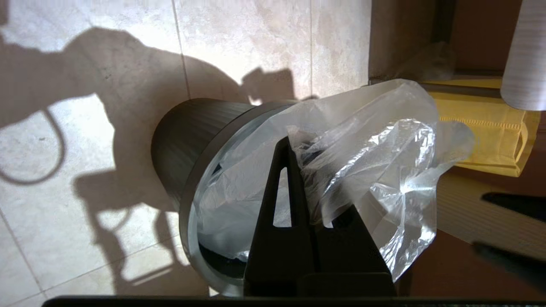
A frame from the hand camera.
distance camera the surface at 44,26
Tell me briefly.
Roughly 397 mm.
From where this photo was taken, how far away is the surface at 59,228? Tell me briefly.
467 mm, roughly.
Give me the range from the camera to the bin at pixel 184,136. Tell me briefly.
Depth: 388 mm.
